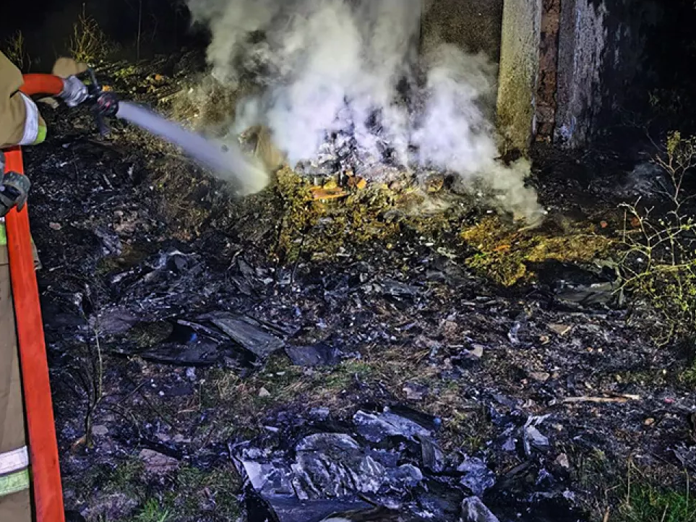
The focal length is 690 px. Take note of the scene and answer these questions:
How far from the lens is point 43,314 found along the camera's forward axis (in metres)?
4.63

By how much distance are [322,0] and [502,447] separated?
4838 millimetres

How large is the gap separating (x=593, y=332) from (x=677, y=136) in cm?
171

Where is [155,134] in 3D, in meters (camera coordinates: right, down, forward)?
(-1.93, -1.27, 6.80)

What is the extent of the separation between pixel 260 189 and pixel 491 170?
221 cm

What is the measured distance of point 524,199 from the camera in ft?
21.3

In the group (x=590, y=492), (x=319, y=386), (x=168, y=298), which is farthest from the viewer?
(x=168, y=298)

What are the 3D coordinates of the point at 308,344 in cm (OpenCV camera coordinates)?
(-26, 55, 450)

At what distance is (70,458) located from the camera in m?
3.38

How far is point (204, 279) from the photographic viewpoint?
5192 millimetres

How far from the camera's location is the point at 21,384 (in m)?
2.77

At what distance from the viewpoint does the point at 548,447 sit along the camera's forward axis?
11.9 ft

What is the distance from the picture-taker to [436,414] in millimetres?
3853

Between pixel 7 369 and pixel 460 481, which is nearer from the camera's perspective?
pixel 7 369

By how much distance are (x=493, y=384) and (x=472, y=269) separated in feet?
4.81

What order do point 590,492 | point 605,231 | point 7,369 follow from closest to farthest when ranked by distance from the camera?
point 7,369 < point 590,492 < point 605,231

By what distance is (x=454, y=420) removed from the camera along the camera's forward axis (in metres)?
3.81

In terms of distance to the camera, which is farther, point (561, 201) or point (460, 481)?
point (561, 201)

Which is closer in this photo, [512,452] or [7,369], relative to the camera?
[7,369]

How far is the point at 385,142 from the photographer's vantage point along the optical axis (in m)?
6.72

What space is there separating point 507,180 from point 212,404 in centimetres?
395

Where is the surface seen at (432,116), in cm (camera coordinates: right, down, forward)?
(80, -140, 685)

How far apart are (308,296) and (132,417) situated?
5.65ft
